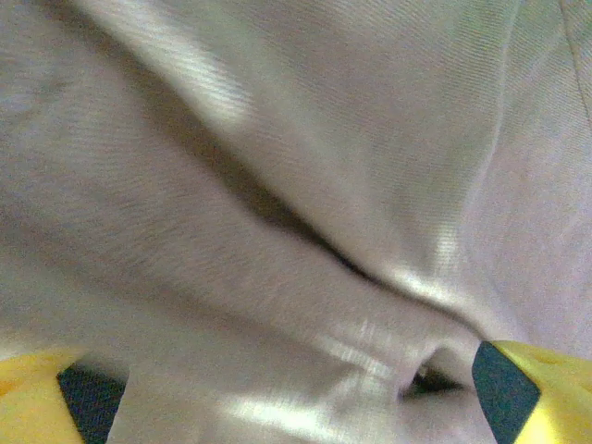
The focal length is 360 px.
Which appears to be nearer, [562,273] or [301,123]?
[301,123]

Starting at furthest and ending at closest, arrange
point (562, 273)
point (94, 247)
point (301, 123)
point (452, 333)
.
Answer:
1. point (562, 273)
2. point (452, 333)
3. point (301, 123)
4. point (94, 247)

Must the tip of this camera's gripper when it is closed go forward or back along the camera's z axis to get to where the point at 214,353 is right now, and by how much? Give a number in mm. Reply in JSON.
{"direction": "forward", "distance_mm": 24}

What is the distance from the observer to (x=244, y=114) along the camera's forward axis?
10.7 cm

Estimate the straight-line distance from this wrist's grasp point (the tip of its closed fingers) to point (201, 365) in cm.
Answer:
4.3

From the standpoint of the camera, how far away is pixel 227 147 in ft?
0.351

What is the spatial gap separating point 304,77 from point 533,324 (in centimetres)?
22.0

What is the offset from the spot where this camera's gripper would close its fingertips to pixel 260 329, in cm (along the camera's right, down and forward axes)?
(-1.3, 0.8, 3.1)

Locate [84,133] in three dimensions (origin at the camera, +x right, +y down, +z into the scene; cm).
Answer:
(-5.2, -2.2, 8.9)

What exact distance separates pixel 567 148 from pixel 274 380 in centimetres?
20.3

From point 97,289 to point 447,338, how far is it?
15.2 centimetres

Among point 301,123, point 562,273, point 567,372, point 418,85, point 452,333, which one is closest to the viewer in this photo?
point 567,372

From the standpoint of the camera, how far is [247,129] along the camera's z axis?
10.9 cm

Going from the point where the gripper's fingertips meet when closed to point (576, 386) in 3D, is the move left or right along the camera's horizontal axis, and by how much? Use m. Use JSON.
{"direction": "right", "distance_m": 0.052}

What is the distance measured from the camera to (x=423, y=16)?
13.2 cm

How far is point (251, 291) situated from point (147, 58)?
75 millimetres

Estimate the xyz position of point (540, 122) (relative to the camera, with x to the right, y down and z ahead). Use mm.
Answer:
(126, -51, 185)

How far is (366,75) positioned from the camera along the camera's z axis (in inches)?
4.95

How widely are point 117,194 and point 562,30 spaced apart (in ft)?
0.700

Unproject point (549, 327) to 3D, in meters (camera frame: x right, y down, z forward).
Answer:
(0.173, 0.072, 0.245)

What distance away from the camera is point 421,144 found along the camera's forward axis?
146mm

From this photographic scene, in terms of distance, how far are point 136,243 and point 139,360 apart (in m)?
0.035

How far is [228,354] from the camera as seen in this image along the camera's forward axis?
122 mm

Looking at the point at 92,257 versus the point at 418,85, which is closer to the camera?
the point at 92,257

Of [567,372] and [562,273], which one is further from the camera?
[562,273]

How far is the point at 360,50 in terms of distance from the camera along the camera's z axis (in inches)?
4.81

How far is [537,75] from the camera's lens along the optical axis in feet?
0.574
